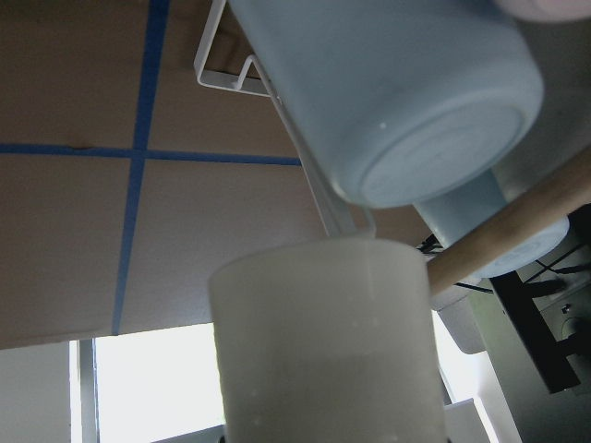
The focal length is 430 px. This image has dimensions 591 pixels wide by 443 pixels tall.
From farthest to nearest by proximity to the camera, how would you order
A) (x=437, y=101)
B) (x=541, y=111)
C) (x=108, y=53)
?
(x=108, y=53) > (x=541, y=111) > (x=437, y=101)

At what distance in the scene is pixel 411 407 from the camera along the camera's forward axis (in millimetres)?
97

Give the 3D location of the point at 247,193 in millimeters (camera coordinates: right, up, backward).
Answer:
(-45, 25, -393)

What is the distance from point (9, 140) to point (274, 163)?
0.189m

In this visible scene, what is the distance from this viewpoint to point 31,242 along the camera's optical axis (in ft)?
1.213

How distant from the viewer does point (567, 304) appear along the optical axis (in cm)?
57.8

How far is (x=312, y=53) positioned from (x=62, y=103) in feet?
0.706

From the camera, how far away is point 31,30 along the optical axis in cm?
21.6

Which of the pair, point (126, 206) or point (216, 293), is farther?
point (126, 206)

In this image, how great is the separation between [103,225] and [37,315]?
0.665 feet

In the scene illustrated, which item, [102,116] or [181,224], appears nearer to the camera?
[102,116]

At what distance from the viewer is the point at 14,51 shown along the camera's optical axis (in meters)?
0.222

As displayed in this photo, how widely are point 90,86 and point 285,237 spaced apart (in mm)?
280

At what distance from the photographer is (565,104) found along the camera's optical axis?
150 mm

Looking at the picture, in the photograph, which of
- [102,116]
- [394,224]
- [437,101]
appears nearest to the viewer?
[437,101]

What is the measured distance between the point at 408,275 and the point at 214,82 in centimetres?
20.2

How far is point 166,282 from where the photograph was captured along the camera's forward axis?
0.511m

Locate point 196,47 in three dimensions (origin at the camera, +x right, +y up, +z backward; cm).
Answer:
(-5.9, 10.1, -25.0)

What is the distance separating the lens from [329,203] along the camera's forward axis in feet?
0.492

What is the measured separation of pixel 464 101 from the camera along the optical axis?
93 mm

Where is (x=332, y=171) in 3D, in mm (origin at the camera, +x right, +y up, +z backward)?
(9, 13, -109)

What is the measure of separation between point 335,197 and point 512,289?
0.523m
